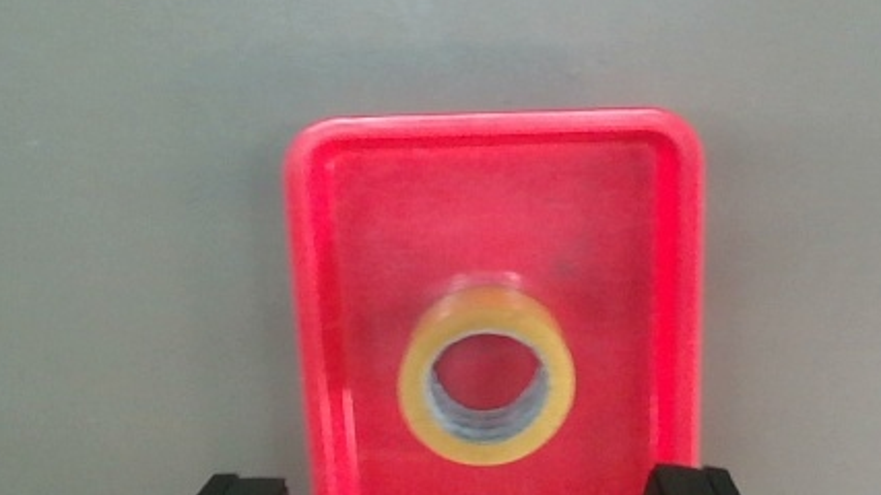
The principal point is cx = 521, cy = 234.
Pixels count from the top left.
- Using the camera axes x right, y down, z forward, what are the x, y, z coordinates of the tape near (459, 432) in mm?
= (-41, 131, 530)
